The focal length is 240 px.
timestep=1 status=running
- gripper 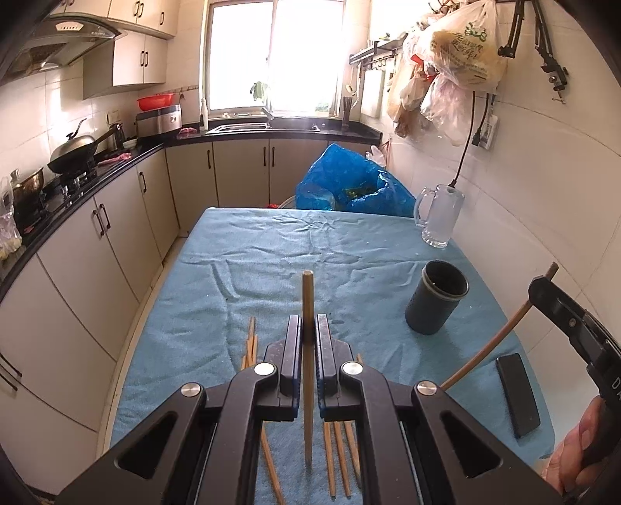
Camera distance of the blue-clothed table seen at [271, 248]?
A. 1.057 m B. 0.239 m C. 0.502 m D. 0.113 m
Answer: C
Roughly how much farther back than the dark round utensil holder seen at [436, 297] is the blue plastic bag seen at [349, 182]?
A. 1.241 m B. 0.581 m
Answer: B
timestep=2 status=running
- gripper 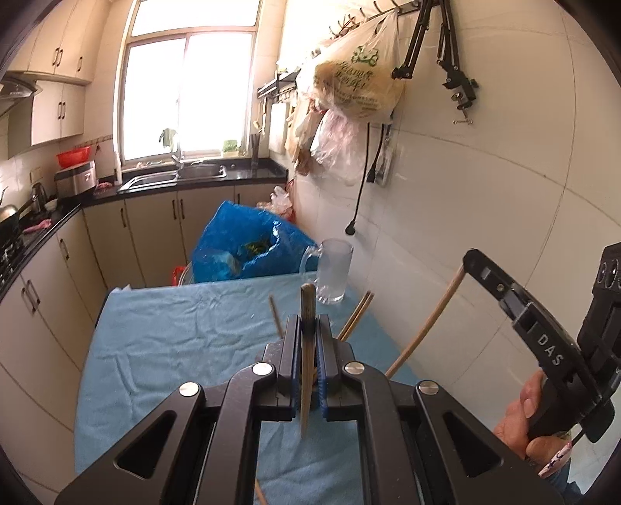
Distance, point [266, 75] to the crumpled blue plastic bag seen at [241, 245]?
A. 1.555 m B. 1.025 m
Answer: A
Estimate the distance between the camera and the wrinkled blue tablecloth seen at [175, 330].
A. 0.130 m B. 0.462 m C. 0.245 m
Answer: B
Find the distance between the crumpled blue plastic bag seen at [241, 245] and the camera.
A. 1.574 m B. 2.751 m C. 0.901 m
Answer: C
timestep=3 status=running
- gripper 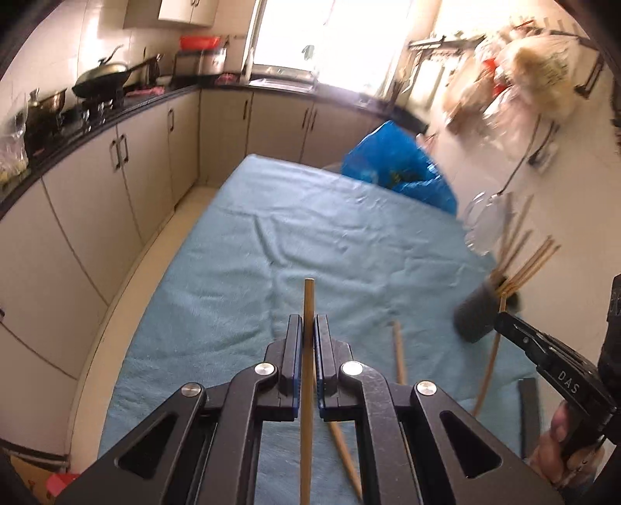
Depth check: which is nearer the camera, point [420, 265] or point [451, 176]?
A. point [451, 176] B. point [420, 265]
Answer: B
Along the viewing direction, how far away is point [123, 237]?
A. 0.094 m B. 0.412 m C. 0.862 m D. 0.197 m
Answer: C
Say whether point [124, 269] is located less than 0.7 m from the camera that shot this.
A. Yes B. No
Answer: B
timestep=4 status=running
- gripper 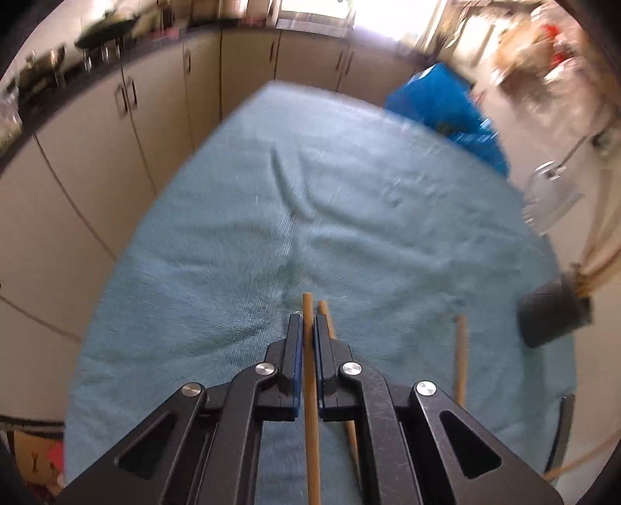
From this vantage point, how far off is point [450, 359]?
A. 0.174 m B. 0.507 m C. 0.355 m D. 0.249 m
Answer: A
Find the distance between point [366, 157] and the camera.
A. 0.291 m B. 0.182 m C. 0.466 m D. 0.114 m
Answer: A
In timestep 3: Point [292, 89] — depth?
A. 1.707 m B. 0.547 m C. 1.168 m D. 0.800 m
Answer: C
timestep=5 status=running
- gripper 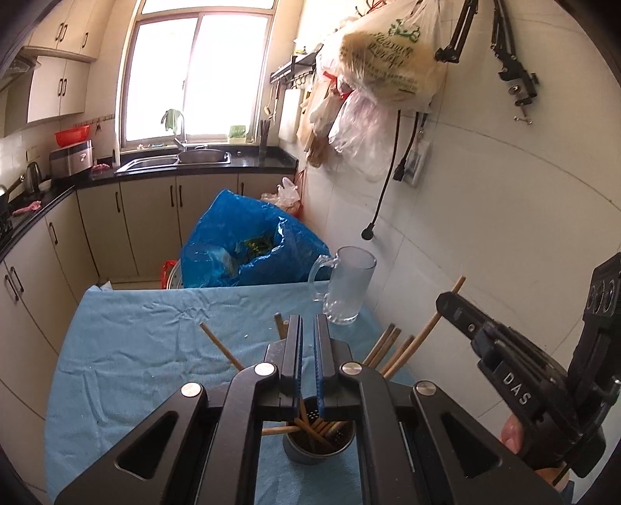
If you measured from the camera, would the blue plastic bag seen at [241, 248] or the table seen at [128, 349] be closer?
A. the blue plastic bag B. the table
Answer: B
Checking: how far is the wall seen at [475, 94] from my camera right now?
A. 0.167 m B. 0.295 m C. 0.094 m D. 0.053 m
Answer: B
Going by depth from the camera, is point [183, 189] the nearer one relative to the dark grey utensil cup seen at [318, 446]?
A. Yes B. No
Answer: B
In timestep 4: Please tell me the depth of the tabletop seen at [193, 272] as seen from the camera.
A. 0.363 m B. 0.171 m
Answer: B
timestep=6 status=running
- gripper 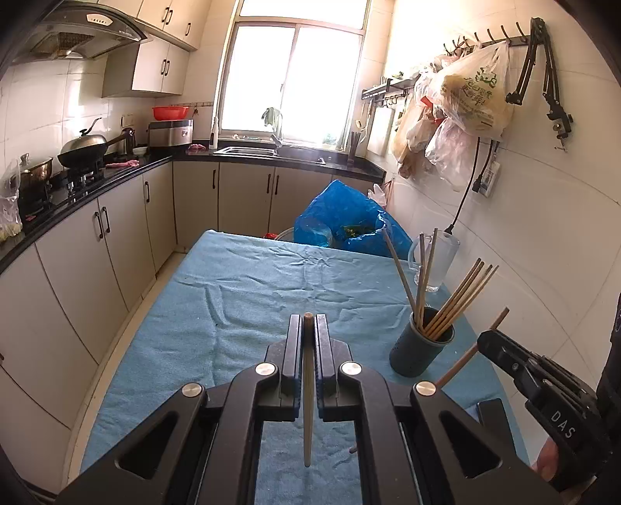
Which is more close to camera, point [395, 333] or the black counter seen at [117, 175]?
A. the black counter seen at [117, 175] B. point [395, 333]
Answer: B
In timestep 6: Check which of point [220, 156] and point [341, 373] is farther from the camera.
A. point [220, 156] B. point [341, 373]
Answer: A
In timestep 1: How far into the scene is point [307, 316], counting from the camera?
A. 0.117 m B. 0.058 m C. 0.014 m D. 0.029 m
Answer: A
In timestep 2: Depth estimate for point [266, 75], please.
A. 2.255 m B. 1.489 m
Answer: B
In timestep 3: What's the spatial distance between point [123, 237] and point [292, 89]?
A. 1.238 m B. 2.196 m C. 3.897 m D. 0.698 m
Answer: A
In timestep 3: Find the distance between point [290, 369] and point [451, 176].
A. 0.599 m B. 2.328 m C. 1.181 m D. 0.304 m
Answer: C
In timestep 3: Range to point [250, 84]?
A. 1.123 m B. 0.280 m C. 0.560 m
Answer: A
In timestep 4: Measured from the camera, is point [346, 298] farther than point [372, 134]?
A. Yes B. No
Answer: B
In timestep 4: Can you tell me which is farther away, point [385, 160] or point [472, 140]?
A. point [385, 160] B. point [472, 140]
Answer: B
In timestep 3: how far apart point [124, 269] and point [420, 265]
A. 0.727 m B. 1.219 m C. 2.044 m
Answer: B
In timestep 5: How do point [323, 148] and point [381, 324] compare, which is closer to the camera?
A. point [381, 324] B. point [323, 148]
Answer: A
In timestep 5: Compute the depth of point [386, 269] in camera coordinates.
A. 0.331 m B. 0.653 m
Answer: B
